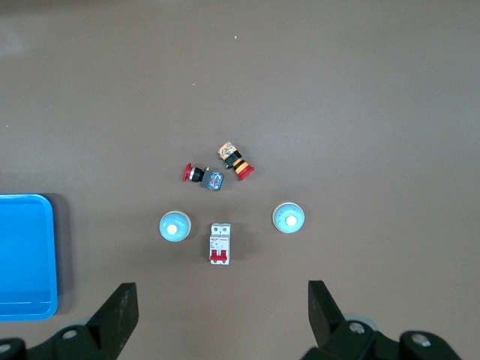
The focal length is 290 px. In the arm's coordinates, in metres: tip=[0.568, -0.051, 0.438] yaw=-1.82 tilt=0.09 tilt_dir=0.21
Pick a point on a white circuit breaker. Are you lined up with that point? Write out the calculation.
White circuit breaker: at (220, 230)
Going straight down, the gripper lands at: (243, 202)
Offset right in the picture ≈ -0.044 m
Offset up in the picture ≈ -0.049 m
Picture right, in the arm's axes = (cos(yaw), sin(yaw)) = (cos(-1.82), sin(-1.82)) = (-0.247, -0.969)
Picture up, in the arm's axes = (-sin(yaw), cos(yaw)) = (0.969, -0.247)
Move = offset right × picture right + offset up × picture up = -0.044 × (-0.247, -0.969) + (-0.049) × (0.969, -0.247) = (-0.037, 0.055) m
Target = tip + move = (0.568, -0.051) + (-0.037, 0.055) = (0.531, 0.004) m
Length of the move = √((-0.037)² + 0.055²) = 0.066 m
Lined up (within 0.02 m)? 0.066 ≥ 0.02, so no
